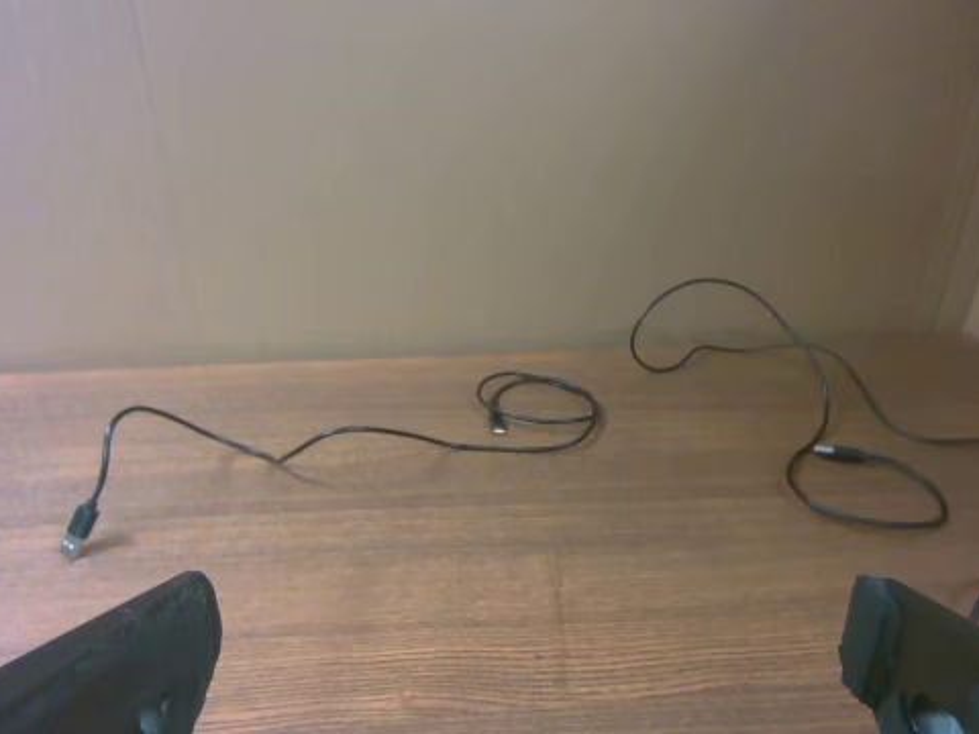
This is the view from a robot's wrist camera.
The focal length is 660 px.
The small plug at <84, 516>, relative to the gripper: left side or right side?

Left, as far as I can tell.

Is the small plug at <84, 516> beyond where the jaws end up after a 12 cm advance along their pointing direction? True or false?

True.

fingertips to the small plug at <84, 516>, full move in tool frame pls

Move the gripper 26.8 cm left, 16.7 cm down and 23.6 cm forward.

